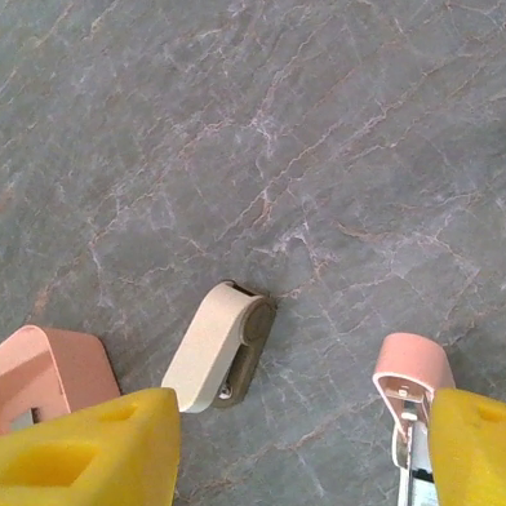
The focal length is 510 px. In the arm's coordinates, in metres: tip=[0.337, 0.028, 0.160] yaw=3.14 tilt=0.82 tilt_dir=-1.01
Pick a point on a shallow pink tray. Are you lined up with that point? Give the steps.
Shallow pink tray: pixel (12, 374)
Going straight down, the gripper lands at: (427, 379)
Offset right in the picture ≈ -0.286 m
Offset up in the picture ≈ -0.012 m
Picture right, in the arm's axes = (cos(yaw), sin(yaw)) = (cos(3.14), sin(3.14)) = (-1.000, 0.002)
Picture up, in the arm's axes = (-sin(yaw), cos(yaw)) = (-0.002, -1.000)
Move = offset right × picture right + offset up × picture up = -0.286 × (-1.000, 0.002) + (-0.012) × (-0.002, -1.000) = (0.286, 0.011) m
New position = tip + move = (0.337, 0.028) + (0.286, 0.011) = (0.623, 0.039) m
Length of the move = √(0.286² + 0.011²) = 0.286 m
Lined up (within 0.02 m)? 0.286 ≥ 0.02, so no
